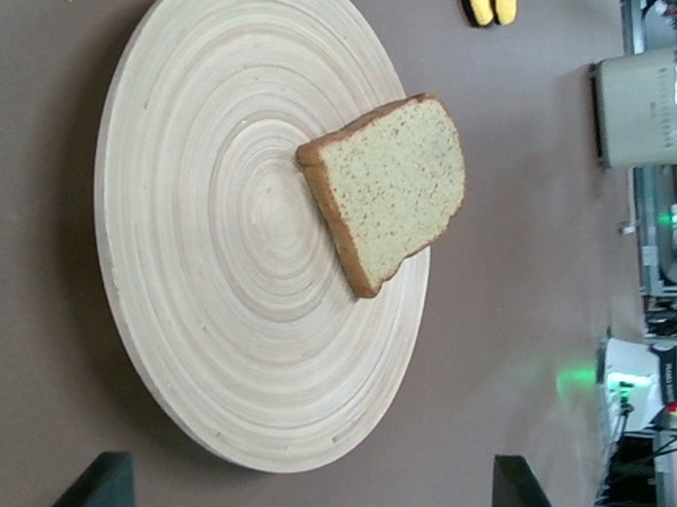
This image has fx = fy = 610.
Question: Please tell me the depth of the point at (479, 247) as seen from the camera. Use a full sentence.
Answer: The estimated depth of the point at (479, 247) from the camera is 70.9 centimetres.

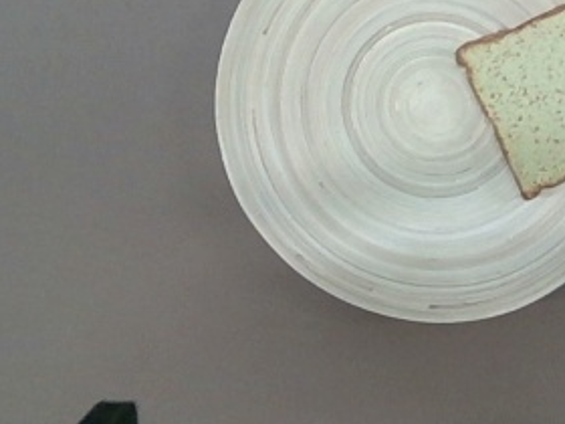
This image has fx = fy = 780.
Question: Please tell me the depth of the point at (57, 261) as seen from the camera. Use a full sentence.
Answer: The estimated depth of the point at (57, 261) from the camera is 65.4 centimetres.

